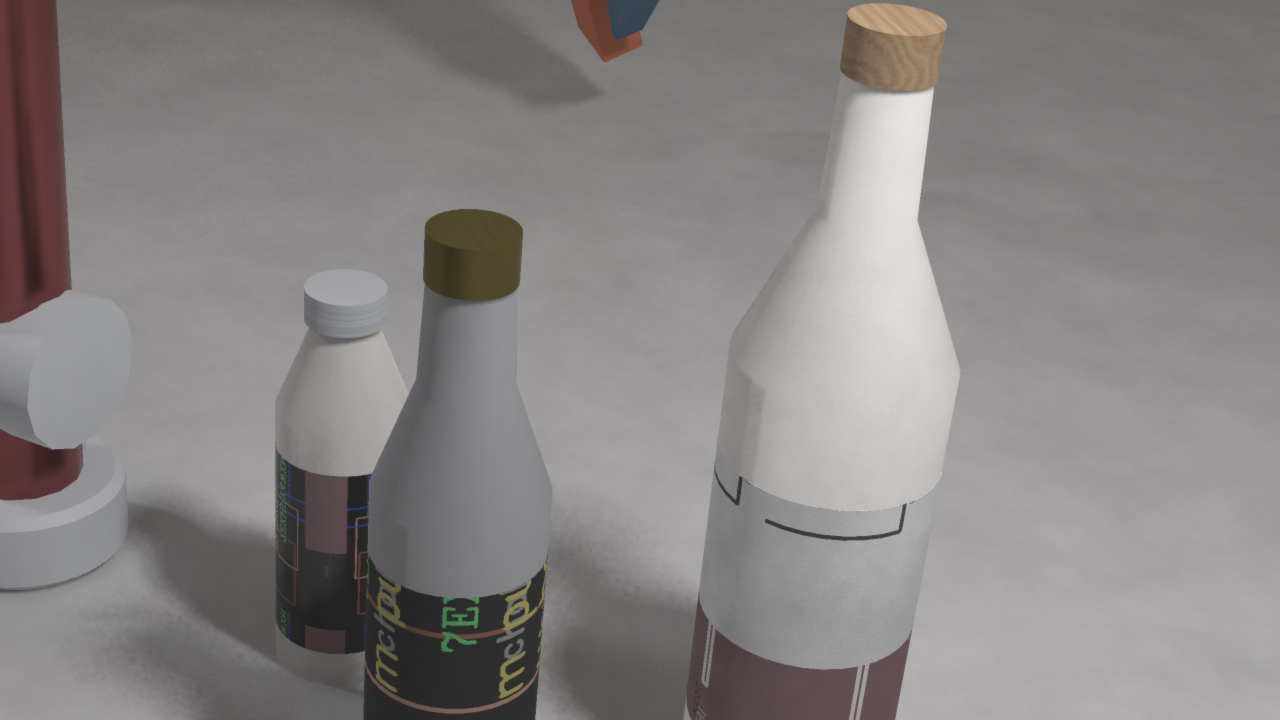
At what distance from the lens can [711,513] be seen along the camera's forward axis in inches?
25.73

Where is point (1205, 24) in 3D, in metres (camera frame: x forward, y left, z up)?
(1.626, -0.480, 0.285)

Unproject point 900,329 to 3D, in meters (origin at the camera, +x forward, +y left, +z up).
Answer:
(0.597, -0.081, 0.009)

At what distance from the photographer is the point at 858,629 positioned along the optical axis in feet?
2.095

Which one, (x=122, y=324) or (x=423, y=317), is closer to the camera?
(x=423, y=317)

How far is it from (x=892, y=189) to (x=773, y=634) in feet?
0.516

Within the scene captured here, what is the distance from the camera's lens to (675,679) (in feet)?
2.534

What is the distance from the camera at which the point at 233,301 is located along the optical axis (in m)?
1.028

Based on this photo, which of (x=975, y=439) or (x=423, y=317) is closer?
(x=423, y=317)

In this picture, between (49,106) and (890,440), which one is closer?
(890,440)

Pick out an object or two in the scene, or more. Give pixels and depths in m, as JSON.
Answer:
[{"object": "bottle", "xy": [460, 500], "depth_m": 0.600}]

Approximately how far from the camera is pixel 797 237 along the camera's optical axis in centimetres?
61.2

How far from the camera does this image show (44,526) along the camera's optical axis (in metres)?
0.773

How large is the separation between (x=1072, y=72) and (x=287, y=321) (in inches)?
28.80

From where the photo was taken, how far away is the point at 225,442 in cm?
90.1

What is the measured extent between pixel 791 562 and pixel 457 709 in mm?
121

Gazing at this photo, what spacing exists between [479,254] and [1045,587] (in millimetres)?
386

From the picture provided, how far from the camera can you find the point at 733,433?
626 mm
